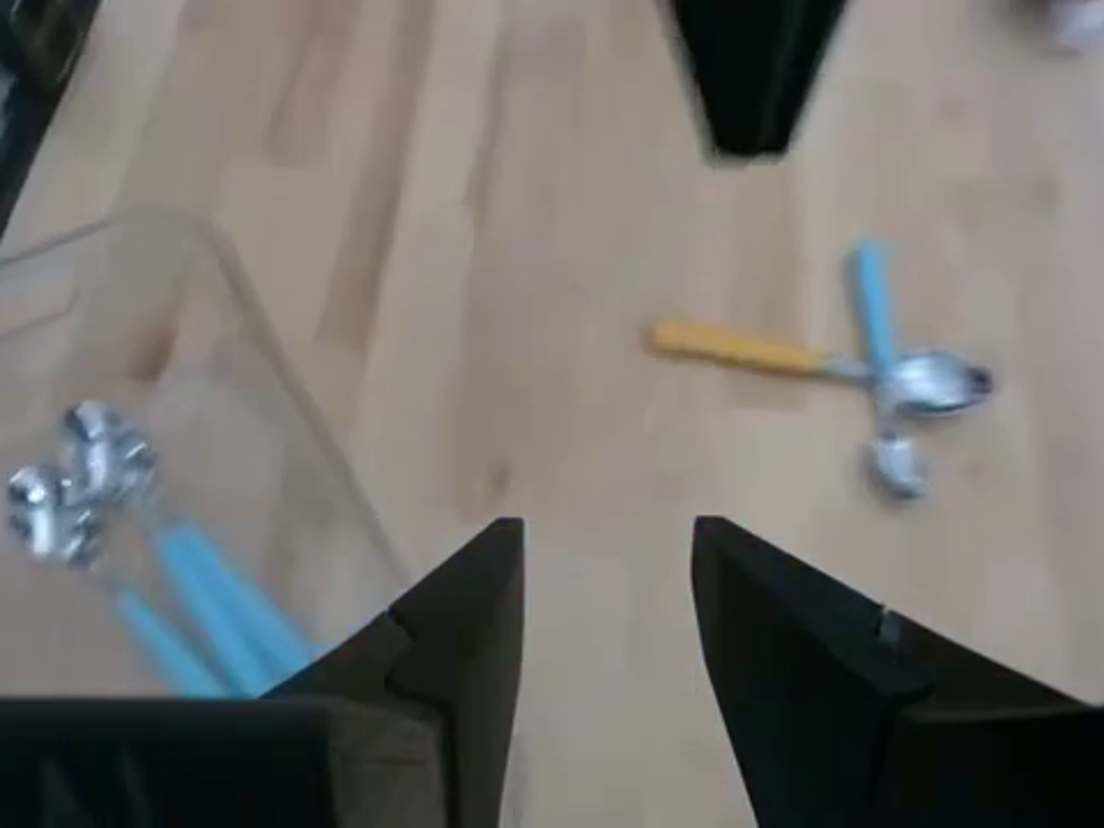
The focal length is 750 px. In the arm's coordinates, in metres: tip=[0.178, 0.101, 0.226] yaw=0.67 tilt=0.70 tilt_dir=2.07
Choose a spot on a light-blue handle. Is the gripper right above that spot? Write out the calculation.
Light-blue handle: at (870, 272)
Spot straight below the gripper: (485, 631)
Error right in the image ≈ 0.225 m
Error up in the image ≈ 0.207 m
Image right, in the arm's axes = (cos(yaw), sin(yaw)) = (cos(0.67), sin(0.67)) = (0.784, 0.621)
Image up, in the arm's axes = (-sin(yaw), cos(yaw)) = (-0.621, 0.784)
Move = error right × image right + error up × image up = 0.225 × (0.784, 0.621) + 0.207 × (-0.621, 0.784) = (0.048, 0.302) m
Target = tip + move = (0.178, 0.101) + (0.048, 0.302) = (0.226, 0.403) m
Distance to move = √(0.048² + 0.302²) = 0.306 m
Lined up (within 0.02 m)? 0.306 ≥ 0.02, so no
